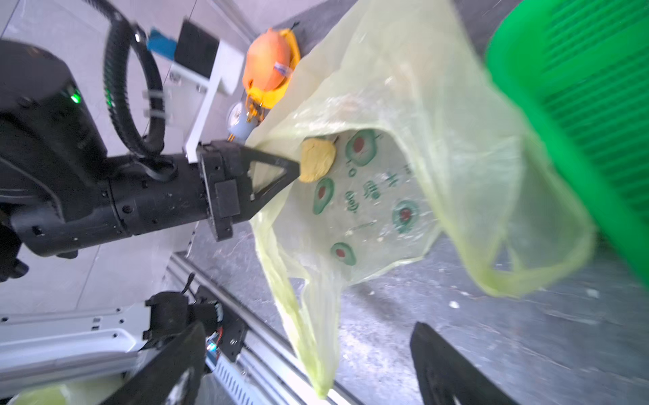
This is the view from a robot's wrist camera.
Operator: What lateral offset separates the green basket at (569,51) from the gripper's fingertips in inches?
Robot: 10.3 right
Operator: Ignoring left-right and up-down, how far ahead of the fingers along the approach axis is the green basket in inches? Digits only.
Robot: 8.4
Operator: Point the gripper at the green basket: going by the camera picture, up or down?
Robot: up
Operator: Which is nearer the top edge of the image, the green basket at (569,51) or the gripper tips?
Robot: the green basket at (569,51)
